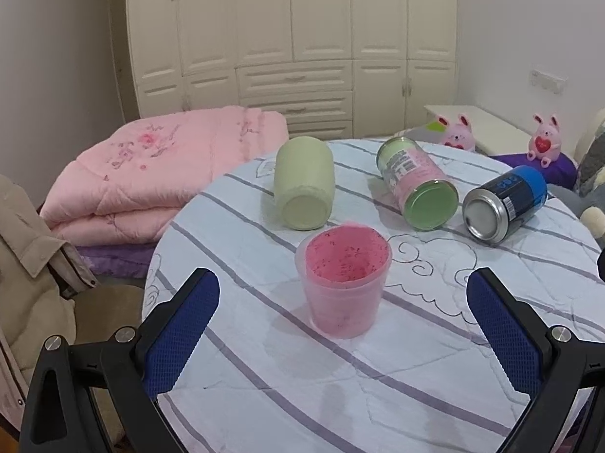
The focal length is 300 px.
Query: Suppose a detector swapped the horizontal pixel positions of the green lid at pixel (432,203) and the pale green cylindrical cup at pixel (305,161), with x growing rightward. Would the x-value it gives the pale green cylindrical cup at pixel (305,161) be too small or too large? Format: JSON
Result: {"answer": "too large"}
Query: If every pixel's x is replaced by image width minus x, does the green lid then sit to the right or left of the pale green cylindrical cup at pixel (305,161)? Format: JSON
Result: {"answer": "left"}
